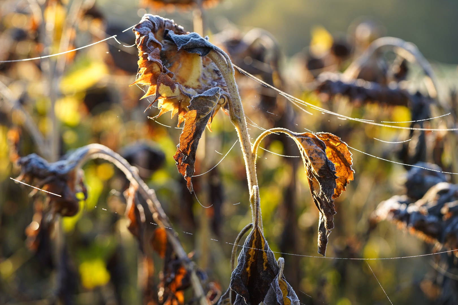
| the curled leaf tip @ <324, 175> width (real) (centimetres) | 6 |
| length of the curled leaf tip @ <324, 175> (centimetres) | 15 |
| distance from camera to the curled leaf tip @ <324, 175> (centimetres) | 69 |
